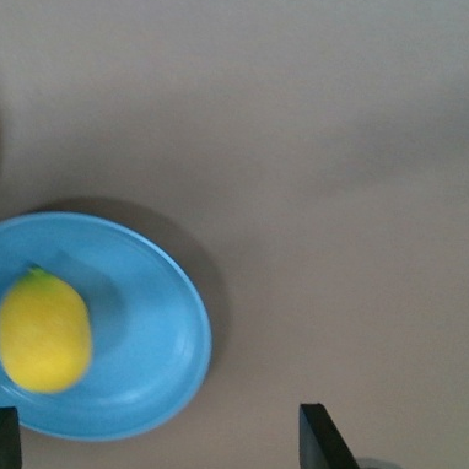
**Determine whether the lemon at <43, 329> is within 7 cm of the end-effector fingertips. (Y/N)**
N

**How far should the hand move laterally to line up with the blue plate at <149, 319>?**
left 0.019 m

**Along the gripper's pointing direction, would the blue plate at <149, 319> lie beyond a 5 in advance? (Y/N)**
Y

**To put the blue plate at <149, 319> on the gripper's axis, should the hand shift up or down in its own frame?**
down

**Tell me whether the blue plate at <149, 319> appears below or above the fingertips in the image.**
above

